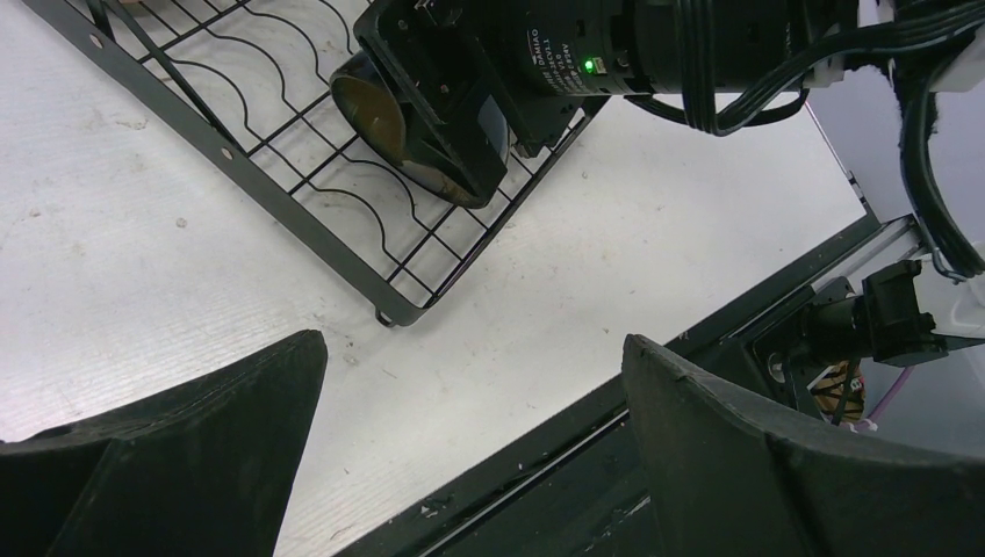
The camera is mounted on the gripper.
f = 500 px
To center on the dish rack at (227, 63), the arm must translate left.
The camera is separated from the dish rack by 37 cm.
